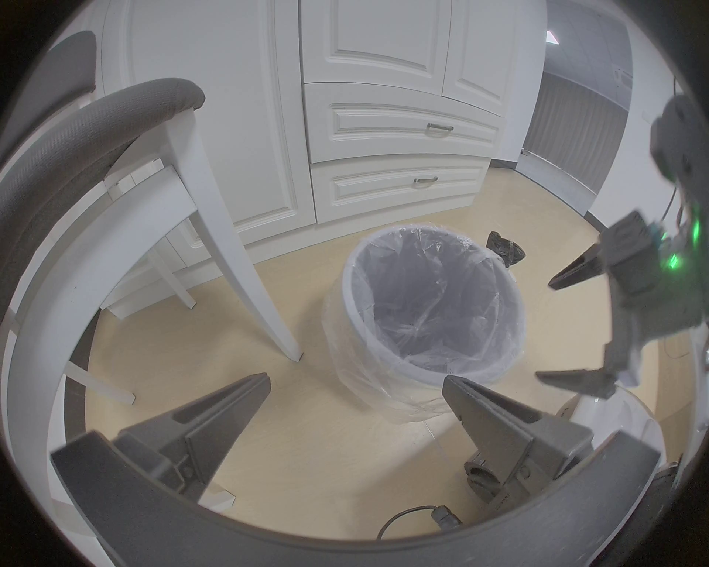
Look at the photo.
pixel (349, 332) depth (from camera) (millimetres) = 183
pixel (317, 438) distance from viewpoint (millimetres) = 287
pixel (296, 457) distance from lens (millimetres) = 261
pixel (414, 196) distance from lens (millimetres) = 639
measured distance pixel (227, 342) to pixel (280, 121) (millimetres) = 513
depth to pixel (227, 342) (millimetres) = 397
